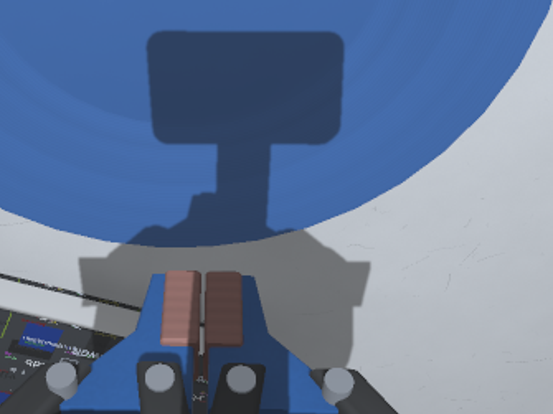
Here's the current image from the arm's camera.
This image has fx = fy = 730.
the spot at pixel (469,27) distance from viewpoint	9.1 inches.
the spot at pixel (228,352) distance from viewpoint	4.8 inches.
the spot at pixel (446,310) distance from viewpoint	13.9 inches.
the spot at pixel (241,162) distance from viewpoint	10.5 inches.
